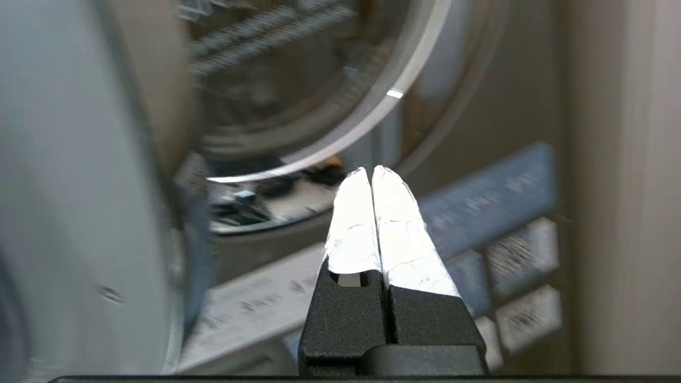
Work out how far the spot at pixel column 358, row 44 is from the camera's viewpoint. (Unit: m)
Roughly 0.336 m from the viewpoint.
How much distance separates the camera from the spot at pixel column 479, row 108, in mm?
That's 393 mm.
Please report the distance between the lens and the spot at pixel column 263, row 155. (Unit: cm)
The camera is 34.5 cm from the spot at pixel column 263, row 155.
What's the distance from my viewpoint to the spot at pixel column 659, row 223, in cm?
That's 52.2 cm.
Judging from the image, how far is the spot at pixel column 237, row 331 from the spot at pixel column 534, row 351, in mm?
Straight line: 507 mm.
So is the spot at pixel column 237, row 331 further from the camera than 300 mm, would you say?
Yes
